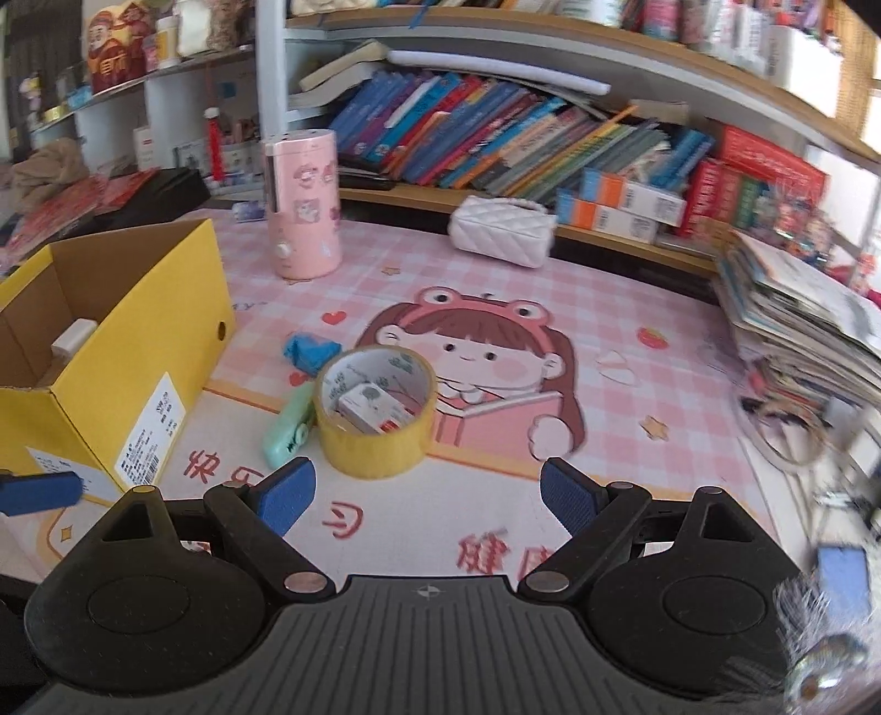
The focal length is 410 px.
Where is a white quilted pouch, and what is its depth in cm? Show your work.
Pixel: (509, 229)
Endpoints: (452, 214), (553, 240)
Span in the image = √((553 − 452)² + (240 − 214)²) = 104 px
Physical span ≈ 12.4 cm
Depth = focal length × physical span ÷ span in the image = 410 × 12.4 ÷ 104 = 48.9 cm
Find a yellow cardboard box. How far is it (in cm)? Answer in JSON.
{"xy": [108, 413], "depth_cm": 18.7}
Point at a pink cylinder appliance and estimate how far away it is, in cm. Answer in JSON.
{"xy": [298, 160], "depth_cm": 36.1}
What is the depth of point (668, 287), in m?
0.51
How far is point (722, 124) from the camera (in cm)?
41.7
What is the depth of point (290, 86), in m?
0.52
